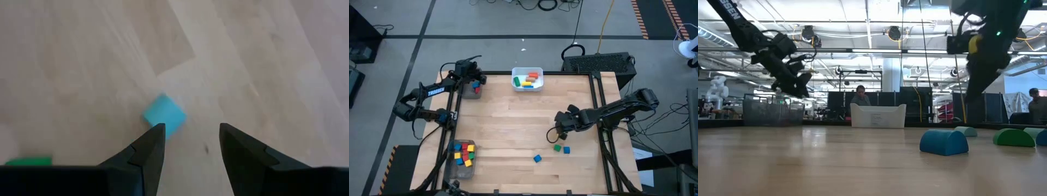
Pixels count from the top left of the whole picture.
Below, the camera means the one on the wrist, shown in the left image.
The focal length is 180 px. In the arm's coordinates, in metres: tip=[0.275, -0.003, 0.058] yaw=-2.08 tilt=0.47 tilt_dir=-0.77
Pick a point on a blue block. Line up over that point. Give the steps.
Blue block: at (165, 115)
Going straight down, the gripper lands at: (178, 124)
Gap right in the image ≈ -0.012 m
Gap up in the image ≈ 0.008 m
Image right, in the arm's axes = (cos(yaw), sin(yaw)) = (cos(-2.08), sin(-2.08)) = (-0.487, -0.873)
Image up, in the arm's axes = (-sin(yaw), cos(yaw)) = (0.873, -0.487)
Move = gap right × image right + gap up × image up = -0.012 × (-0.487, -0.873) + 0.008 × (0.873, -0.487) = (0.013, 0.007) m
New position = tip + move = (0.275, -0.003) + (0.013, 0.007) = (0.288, 0.004) m
Distance to move = √(0.013² + 0.007²) = 0.015 m
Lined up to begin with (within 0.02 m)? 0.015 < 0.02, so yes
